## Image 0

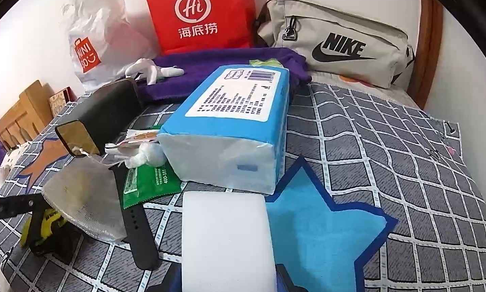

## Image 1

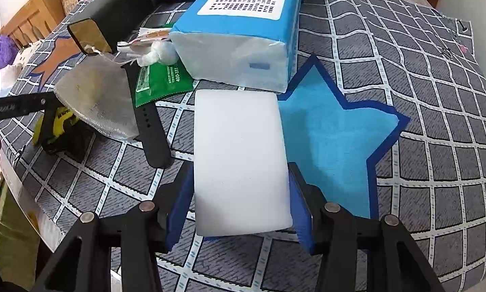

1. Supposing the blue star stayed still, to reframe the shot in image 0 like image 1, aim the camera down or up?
down
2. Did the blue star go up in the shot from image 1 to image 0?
no
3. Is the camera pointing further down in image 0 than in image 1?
no
